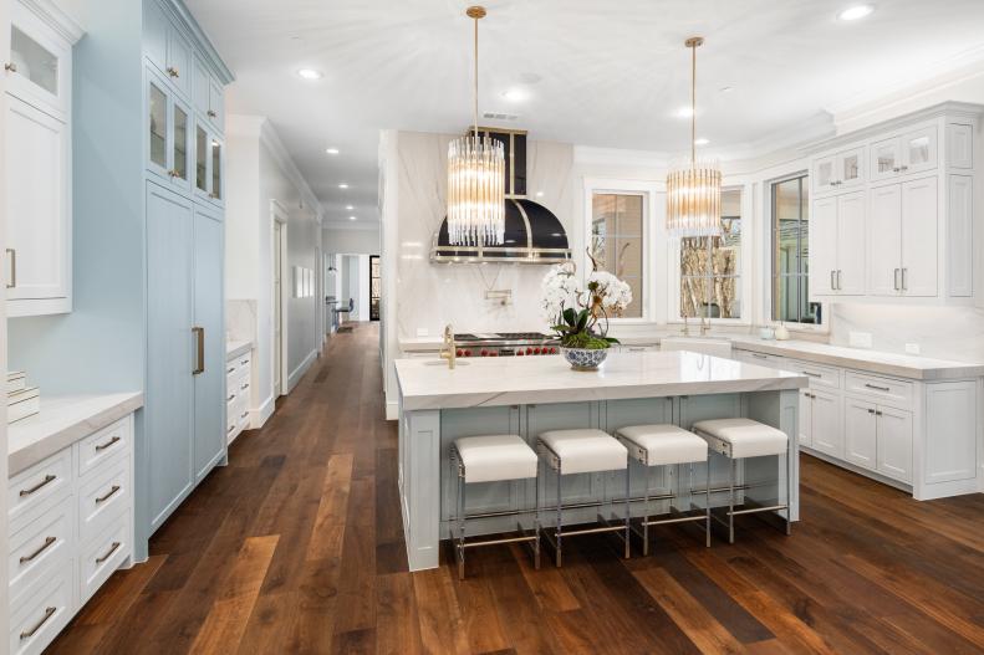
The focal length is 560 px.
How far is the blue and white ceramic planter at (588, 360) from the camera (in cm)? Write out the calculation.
Endpoints: (561, 352), (607, 354)
True size: about 26.7 cm
Size in pixels = sqrt((607 - 561)^2 + (354 - 352)^2) = 46 px
Distance = focal length * true size / size in pixels = 560 * 26.7 / 46 = 325.0 cm
